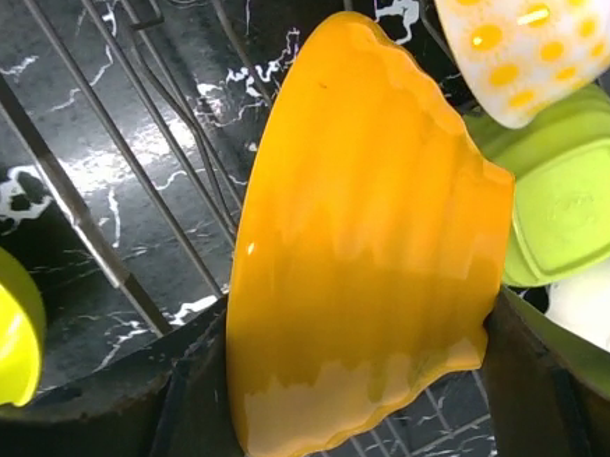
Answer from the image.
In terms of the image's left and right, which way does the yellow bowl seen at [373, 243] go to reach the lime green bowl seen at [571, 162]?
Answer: right
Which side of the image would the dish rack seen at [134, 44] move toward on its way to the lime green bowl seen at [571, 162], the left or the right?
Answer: right
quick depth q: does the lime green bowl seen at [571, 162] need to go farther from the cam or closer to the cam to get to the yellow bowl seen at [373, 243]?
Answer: closer
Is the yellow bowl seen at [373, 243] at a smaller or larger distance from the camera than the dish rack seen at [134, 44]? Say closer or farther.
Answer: closer
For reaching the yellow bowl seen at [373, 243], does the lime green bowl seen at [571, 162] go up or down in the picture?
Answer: down
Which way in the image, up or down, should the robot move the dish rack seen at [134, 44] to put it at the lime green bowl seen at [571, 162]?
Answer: down
